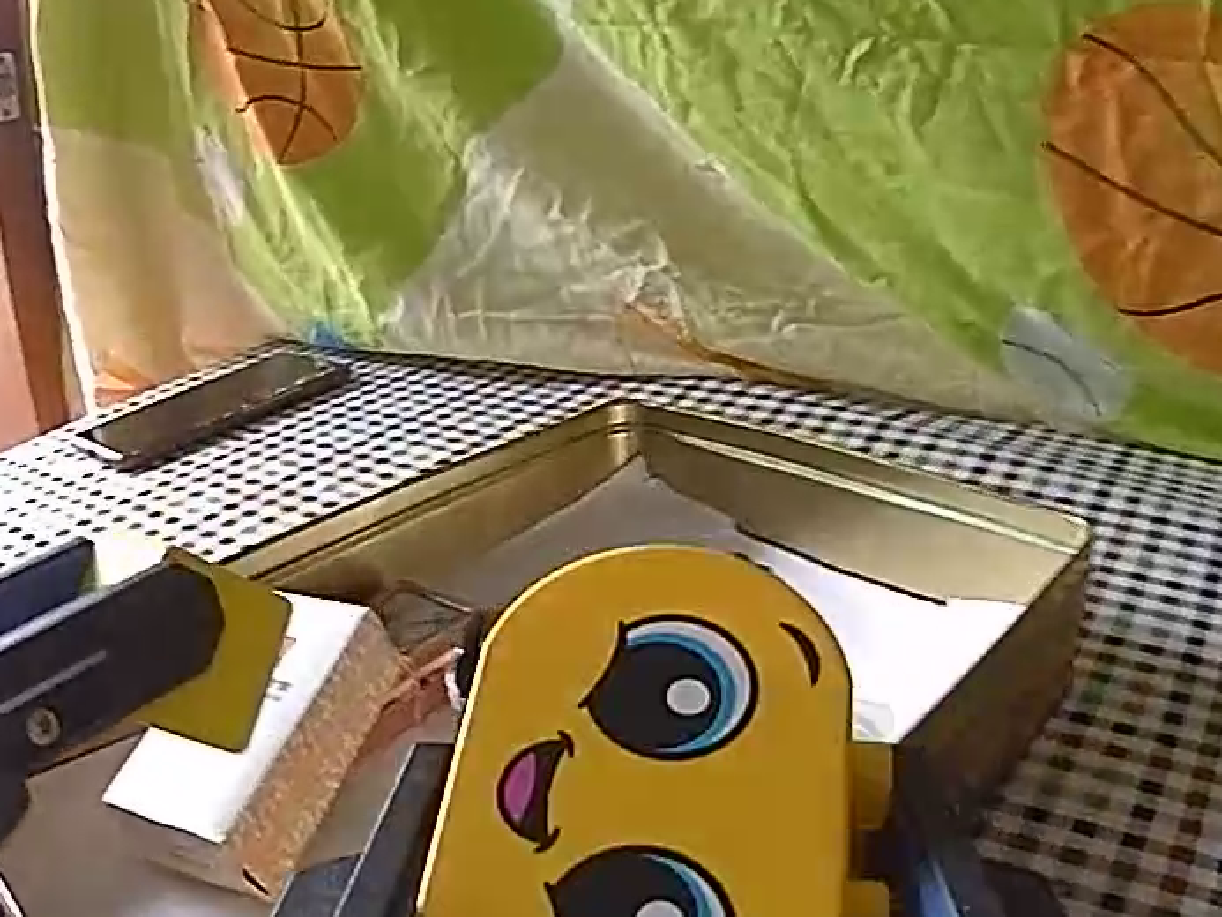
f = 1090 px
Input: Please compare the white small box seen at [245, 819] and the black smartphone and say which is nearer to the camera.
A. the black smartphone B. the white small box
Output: B
